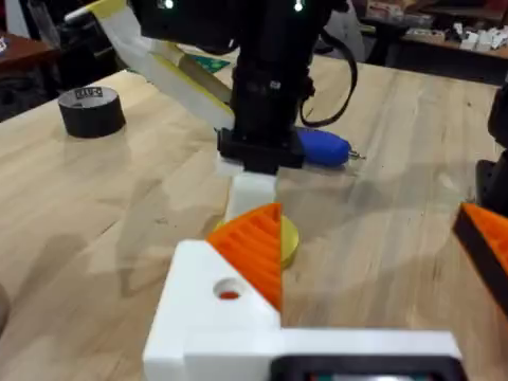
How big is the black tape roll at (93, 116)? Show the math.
Physical size ≈ 8.1 cm
Edge pixels: (64, 119), (120, 104)
Size in the image = √((120 − 64)² + (119 − 104)²) = 58 px
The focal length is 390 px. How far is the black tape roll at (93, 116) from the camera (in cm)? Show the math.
Depth = focal length × physical size ÷ size in the image = 390 × 8.1 ÷ 58 = 54.5 cm
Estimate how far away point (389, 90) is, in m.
0.81
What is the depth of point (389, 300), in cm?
36.0
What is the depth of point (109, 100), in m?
0.58
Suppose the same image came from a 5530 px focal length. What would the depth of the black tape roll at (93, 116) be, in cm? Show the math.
Depth = focal length × physical size ÷ size in the image = 5530 × 8.1 ÷ 58 = 772.3 cm
